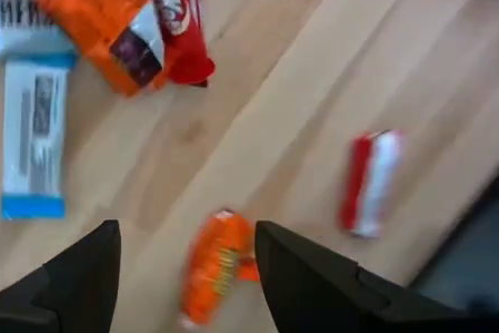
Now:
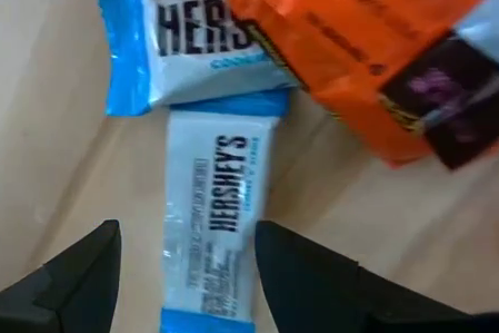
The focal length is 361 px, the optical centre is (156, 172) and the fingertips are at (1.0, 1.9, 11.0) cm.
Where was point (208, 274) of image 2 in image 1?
[32, 165]
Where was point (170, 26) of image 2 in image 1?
[7, 9]
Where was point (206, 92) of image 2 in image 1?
[28, 51]
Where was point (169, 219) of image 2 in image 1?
[7, 130]
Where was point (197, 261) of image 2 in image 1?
[25, 157]
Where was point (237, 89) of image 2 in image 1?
[45, 50]
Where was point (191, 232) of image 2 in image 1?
[22, 135]
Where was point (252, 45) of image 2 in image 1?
[53, 25]
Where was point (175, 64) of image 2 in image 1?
[9, 31]
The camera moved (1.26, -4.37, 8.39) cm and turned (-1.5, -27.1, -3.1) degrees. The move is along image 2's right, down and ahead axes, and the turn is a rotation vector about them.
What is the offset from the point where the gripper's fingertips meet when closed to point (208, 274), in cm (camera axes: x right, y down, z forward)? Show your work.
In image 1: (32, 165)
Lens distortion: small
With the camera's turn undone = (32, 165) rotated by (1.5, 27.1, 3.1) degrees = (208, 154)
Shift in y = 154 − 274 = -120 px
Pixels from centre = 154 − 172 = -18 px
Depth = (focal length × move down − pixels from centre × move ahead) / shift = (361 × (-4.37) − (-18) × 8.39) / (-120) = (-1577.57 − (-151.02)) / (-120) = -1426.55 / (-120) = 11.9 cm
Right of the camera = (x − centre x) × depth / focal length = (208 − 156) × 11.9 / 361 = 1.7 cm
Down from the camera = (y − centre y) × depth / focal length = (274 − 172) × 11.9 / 361 = 3.4 cm
From the fingertips = (right, down, depth) − fingertips = (1.7, 3.4, 11.9) − (1.0, 1.9, 11.0) = (0.7, 1.5, 0.9) cm
If I closed now, would that point be between the fingertips? maybe
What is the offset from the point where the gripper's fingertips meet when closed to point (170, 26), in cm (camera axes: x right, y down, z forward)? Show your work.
In image 1: (7, 9)
Lens distortion: small, but the shift is too small to rely on once the turn is undone
Depth ≈ 9.4 cm
Right of the camera = (x − centre x) × depth / focal length = (170 − 156) × 9.4 / 361 = 0.4 cm
Down from the camera = (y − centre y) × depth / focal length = (26 − 172) × 9.4 / 361 = -3.8 cm
From the fingertips = (right, down, depth) − fingertips = (0.4, -3.8, 9.4) − (1.0, 1.9, 11.0) = (-0.6, -5.7, -1.6) cm
If I closed now, would that point be between the fingertips? no
